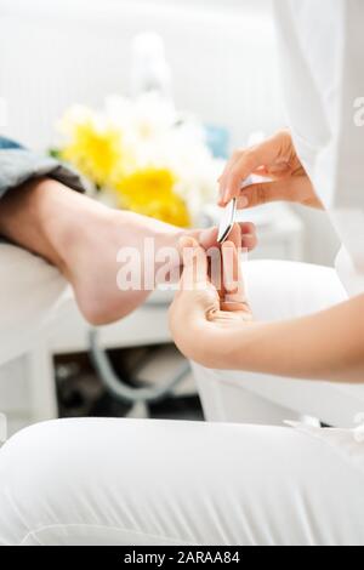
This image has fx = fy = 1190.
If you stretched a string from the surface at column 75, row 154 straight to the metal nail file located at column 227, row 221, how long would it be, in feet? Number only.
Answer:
2.4
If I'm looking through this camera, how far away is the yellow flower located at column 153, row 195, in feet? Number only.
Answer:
6.7
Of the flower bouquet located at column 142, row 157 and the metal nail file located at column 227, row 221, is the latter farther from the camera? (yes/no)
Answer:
no
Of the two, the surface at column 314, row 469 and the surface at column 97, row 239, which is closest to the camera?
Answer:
surface at column 314, row 469
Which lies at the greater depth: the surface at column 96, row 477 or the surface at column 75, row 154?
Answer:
surface at column 75, row 154
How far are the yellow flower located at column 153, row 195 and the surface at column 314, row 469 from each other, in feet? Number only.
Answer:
3.2
